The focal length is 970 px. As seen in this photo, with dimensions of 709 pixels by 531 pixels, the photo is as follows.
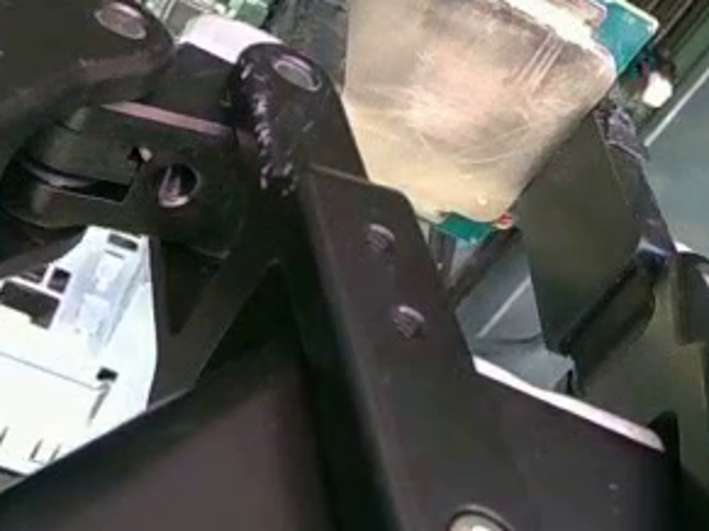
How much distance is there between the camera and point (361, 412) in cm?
7.0

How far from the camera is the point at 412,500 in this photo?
0.213 ft

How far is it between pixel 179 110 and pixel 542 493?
0.055 metres

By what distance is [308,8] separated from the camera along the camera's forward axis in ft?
0.424

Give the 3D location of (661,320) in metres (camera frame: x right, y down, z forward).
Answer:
(0.036, 0.006, 0.114)

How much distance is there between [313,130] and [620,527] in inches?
1.94

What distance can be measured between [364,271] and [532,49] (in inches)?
2.74

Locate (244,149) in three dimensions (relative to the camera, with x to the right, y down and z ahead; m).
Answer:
(-0.012, -0.013, 0.104)

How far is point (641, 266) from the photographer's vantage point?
0.124m

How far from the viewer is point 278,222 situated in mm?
92

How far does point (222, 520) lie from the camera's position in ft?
0.217

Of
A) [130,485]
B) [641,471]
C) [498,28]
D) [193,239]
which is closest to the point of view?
[130,485]

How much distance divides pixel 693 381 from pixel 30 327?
0.857 ft

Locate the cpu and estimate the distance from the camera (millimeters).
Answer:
(483, 62), 141 millimeters

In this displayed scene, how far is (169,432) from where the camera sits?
0.231 feet

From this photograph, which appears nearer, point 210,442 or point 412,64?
point 210,442

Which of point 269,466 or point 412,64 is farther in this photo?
point 412,64

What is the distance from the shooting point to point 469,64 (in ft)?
0.464
